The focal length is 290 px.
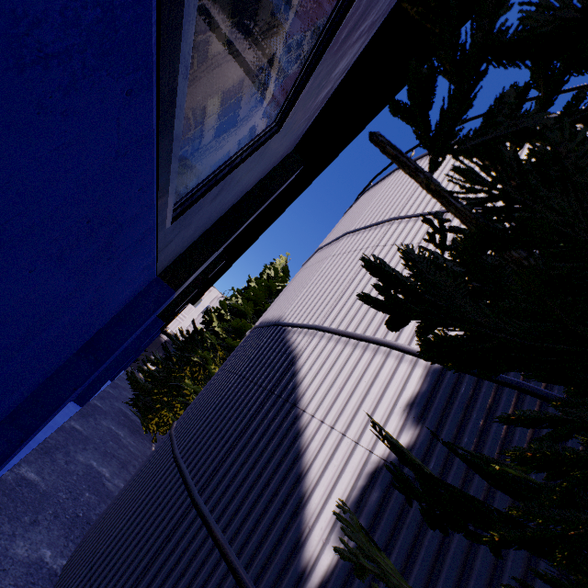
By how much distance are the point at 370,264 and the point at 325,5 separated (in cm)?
328

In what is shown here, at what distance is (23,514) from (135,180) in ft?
25.6

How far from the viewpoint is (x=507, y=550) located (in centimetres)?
238

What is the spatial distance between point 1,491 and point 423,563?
8189 millimetres

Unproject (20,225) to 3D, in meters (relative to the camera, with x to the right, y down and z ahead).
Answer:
(-1.48, -0.37, 1.59)

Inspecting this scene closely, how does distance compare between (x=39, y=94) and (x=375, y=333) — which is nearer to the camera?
(x=39, y=94)

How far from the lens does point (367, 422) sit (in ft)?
11.6

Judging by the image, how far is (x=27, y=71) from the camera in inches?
40.1

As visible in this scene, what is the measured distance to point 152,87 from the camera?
5.25 ft

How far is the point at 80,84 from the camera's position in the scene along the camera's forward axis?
4.02 ft

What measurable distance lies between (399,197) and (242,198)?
383 cm

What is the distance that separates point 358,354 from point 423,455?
5.02ft

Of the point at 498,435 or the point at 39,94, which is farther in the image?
the point at 498,435

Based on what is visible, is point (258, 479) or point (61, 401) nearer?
point (258, 479)

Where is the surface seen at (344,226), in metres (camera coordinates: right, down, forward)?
(1.50, -1.98, 8.62)

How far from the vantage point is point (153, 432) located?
58.2 ft

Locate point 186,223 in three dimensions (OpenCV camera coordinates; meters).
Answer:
(-1.71, -1.12, 4.70)

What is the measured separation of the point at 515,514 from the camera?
1582 mm

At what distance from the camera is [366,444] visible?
337cm

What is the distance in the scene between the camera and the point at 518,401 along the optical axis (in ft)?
9.86

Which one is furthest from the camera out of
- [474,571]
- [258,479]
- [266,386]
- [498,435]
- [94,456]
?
[94,456]

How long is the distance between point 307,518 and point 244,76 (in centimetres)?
444

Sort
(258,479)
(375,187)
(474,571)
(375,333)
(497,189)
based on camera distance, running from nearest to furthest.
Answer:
(497,189), (474,571), (258,479), (375,333), (375,187)
